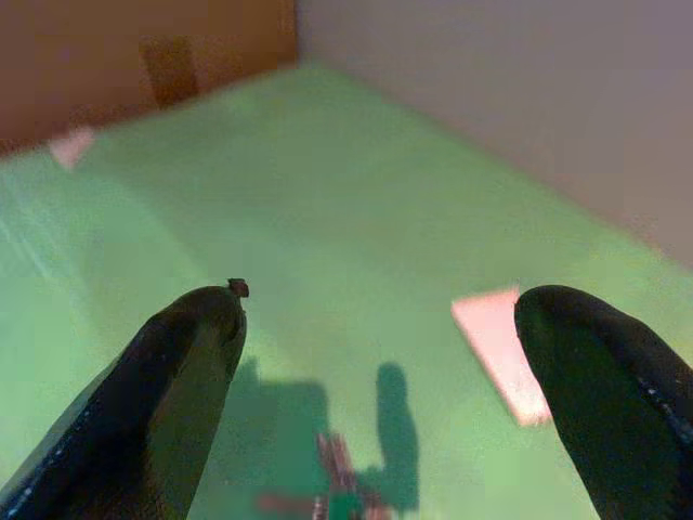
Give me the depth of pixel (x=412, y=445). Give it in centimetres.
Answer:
23.2
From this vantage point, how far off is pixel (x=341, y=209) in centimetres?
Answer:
35.8
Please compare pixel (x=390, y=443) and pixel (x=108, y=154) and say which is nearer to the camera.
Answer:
pixel (x=390, y=443)
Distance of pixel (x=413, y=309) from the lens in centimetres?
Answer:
29.4
